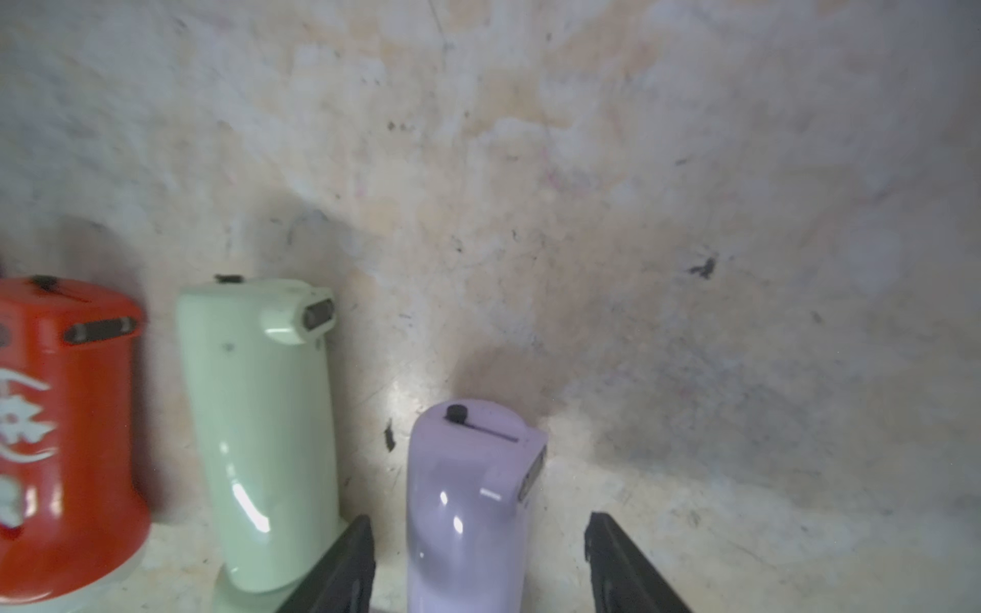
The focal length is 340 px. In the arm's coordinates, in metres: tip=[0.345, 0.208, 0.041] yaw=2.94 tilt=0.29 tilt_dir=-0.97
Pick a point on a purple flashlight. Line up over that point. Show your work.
Purple flashlight: at (466, 503)
Spot straight below the gripper: (486, 522)
Offset right in the image ~ -0.004 m
Offset up in the image ~ 0.013 m
Image right, in the arm's axes = (cos(yaw), sin(yaw)) = (cos(2.94), sin(2.94)) = (-0.980, 0.200)
Image up, in the arm's axes = (-sin(yaw), cos(yaw)) = (-0.200, -0.980)
Move = offset right * image right + offset up * image up = -0.004 * (-0.980, 0.200) + 0.013 * (-0.200, -0.980) = (0.001, -0.014) m
Target = tip + move = (0.345, 0.208) + (0.001, -0.014) = (0.346, 0.194) m
Distance to move = sqrt(0.001**2 + (-0.014)**2) = 0.014 m
Lined up to begin with (within 0.02 m)? 0.014 < 0.02, so yes
